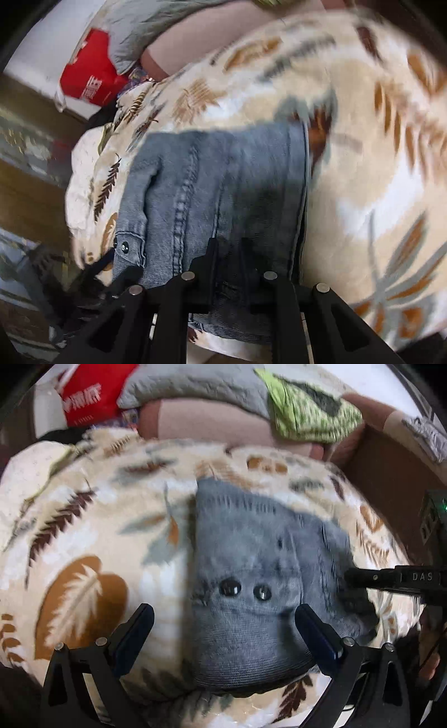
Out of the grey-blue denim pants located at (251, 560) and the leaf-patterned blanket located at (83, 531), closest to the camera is the grey-blue denim pants.
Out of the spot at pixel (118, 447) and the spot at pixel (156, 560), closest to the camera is the spot at pixel (156, 560).
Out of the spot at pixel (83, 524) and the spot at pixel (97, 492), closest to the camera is the spot at pixel (83, 524).
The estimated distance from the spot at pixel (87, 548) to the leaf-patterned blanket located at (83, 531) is 38 millimetres.
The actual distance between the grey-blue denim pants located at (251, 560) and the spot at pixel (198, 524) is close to 66 millimetres.
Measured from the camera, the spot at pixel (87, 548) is 167 millimetres away.
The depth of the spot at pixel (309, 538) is 177 millimetres.
